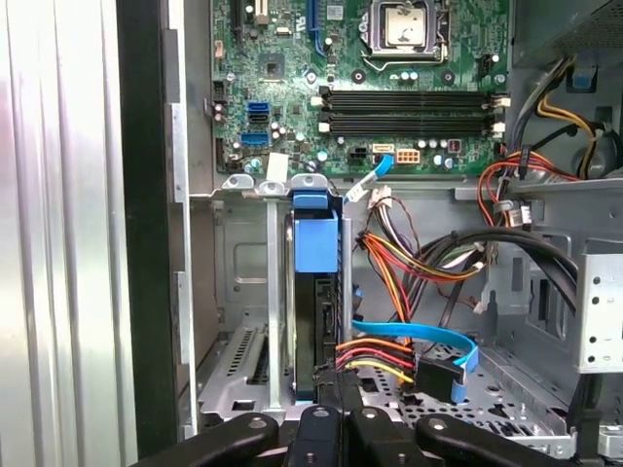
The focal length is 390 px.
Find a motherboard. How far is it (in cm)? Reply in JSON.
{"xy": [334, 85], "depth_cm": 32.3}
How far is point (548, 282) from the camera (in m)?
0.34
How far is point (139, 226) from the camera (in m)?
0.17
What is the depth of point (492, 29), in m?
0.32
